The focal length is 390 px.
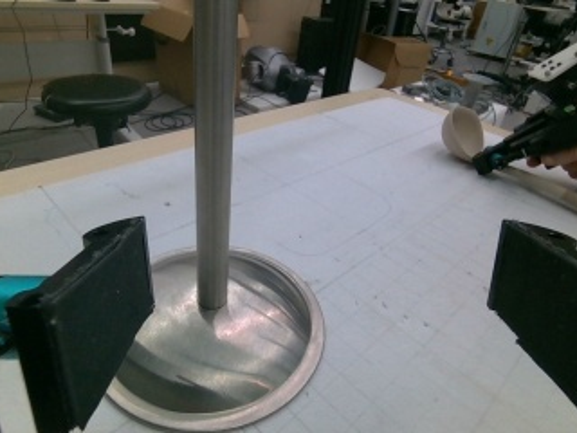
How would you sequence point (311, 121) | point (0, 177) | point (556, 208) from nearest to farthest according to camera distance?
1. point (0, 177)
2. point (556, 208)
3. point (311, 121)

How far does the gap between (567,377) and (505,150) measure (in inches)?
18.14

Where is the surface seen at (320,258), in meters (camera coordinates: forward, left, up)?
(0.326, -0.026, -0.035)

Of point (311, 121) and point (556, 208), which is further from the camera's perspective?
point (311, 121)

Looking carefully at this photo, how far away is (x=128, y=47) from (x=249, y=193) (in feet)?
7.57

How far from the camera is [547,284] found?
78 mm

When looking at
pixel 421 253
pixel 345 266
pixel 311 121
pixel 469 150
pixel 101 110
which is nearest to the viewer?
pixel 345 266

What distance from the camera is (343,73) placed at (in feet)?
6.12

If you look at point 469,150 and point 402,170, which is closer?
point 402,170

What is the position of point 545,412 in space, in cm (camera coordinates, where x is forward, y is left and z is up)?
(23.2, -15.1, -11.5)

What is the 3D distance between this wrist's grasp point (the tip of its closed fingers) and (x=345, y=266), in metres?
0.21

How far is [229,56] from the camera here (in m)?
0.17

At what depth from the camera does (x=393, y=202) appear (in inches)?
16.44

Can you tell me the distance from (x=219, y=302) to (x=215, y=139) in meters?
0.11

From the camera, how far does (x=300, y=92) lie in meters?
2.54

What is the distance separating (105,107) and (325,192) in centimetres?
93.1

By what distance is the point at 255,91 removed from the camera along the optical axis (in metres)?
2.63

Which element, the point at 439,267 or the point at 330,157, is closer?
the point at 439,267

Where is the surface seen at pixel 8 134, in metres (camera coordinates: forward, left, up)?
(1.742, 1.275, 0.373)

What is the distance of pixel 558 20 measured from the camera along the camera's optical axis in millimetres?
3617

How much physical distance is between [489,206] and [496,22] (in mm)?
4308

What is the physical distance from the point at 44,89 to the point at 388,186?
3.728 feet

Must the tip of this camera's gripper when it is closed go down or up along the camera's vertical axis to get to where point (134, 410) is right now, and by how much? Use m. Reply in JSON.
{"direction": "down", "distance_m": 0.093}

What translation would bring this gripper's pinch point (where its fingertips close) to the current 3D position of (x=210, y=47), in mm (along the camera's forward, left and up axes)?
(51, 41, 79)

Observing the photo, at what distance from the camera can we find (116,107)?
3.682 feet

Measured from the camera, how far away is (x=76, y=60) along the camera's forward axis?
1709 millimetres

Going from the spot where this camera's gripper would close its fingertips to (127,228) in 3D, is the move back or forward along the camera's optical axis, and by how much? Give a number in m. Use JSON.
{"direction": "back", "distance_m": 0.029}
